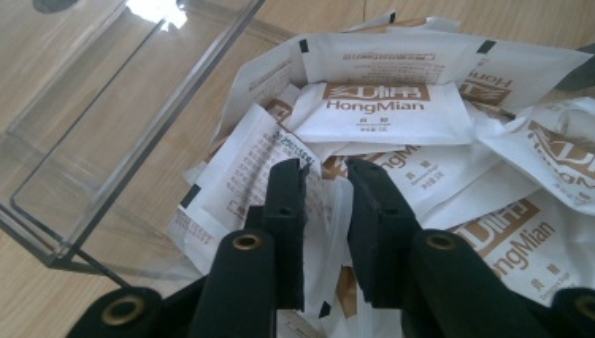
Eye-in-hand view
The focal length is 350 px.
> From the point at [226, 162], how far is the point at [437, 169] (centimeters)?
7.4 centimeters
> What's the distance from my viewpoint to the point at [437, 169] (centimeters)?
12.0 centimeters
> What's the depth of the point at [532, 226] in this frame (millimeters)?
113 millimeters
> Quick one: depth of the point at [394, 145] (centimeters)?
12.2 centimeters
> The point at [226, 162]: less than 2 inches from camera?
no
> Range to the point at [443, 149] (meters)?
0.122 meters
